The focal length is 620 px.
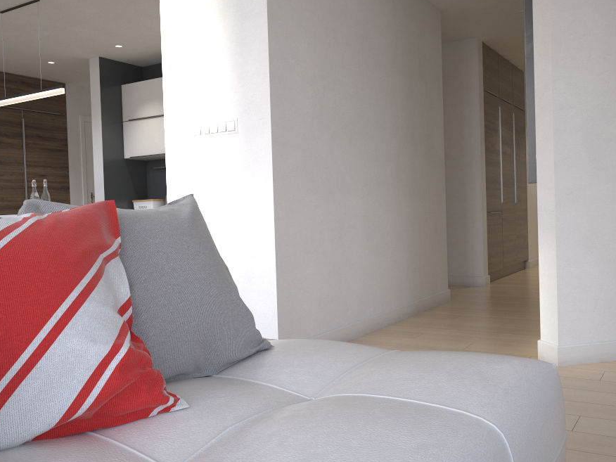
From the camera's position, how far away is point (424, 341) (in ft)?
12.3

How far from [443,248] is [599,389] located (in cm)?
271

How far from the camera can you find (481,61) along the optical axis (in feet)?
20.6

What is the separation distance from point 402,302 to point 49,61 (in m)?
4.67

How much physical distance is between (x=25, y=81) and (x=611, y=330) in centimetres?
676

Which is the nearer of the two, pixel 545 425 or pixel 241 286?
pixel 545 425

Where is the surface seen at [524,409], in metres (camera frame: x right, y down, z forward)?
(0.43, 0.35, 1.23)

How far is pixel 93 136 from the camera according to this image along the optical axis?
662 centimetres

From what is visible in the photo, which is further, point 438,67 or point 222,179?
point 438,67

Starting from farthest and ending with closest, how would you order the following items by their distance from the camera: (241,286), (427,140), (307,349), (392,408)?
(427,140)
(241,286)
(307,349)
(392,408)

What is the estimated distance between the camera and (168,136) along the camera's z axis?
141 inches

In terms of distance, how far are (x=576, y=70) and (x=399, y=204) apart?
1722 millimetres

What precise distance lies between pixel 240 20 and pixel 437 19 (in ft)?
8.31

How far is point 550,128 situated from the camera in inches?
120

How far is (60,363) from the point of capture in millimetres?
1027

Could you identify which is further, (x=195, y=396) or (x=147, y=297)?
(x=147, y=297)

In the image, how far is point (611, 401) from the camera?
2472 mm

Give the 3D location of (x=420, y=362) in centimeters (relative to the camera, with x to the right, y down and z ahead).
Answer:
(26, 30, 143)

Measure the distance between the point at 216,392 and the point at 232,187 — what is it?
217 centimetres

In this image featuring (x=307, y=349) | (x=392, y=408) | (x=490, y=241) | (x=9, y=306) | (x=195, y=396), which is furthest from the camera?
(x=490, y=241)

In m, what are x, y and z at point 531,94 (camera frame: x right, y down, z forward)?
(1.17, -0.71, 3.23)

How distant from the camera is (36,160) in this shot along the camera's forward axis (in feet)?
24.3

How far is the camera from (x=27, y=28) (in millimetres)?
5519
